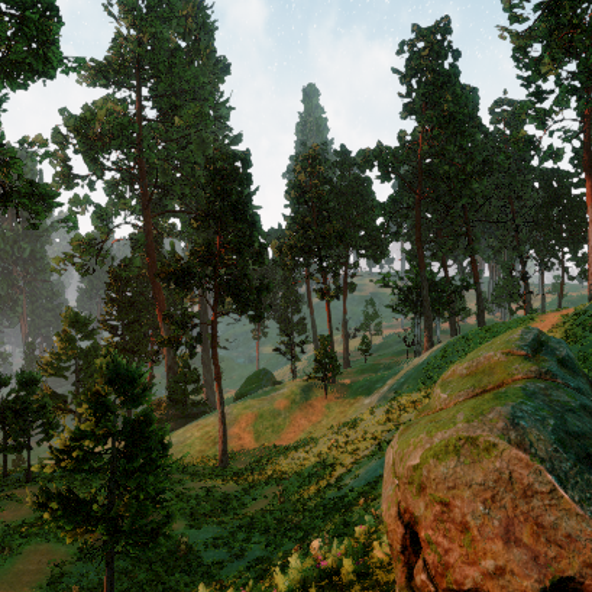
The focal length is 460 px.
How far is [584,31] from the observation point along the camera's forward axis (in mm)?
25443

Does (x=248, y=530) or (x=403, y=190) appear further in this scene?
(x=403, y=190)

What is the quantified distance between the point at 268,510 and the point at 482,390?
22.2 m

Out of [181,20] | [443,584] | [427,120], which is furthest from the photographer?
[181,20]

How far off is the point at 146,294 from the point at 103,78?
2852 centimetres

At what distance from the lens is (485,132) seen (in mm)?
46918

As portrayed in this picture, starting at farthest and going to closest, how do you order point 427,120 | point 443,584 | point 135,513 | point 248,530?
point 427,120, point 248,530, point 135,513, point 443,584

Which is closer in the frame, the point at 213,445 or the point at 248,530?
the point at 248,530

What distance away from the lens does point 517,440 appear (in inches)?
149

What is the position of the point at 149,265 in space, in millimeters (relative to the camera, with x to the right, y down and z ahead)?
(-17691, -3836, 58910)

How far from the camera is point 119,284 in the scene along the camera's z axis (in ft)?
209

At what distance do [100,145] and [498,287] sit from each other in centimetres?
5771

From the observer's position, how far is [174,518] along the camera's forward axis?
1740cm

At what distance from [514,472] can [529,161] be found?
4978cm

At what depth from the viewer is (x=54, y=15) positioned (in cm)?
2492

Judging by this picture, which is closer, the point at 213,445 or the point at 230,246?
the point at 230,246

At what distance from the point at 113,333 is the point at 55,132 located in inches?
997

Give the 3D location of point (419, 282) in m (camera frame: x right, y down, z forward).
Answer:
(14.66, -1.60, 53.41)

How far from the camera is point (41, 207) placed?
27440mm

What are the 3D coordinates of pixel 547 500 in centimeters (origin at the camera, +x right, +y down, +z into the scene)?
(196, 157, 344)

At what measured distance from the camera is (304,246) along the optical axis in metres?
47.0

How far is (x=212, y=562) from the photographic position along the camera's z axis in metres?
19.9

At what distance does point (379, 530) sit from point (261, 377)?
49.8 m
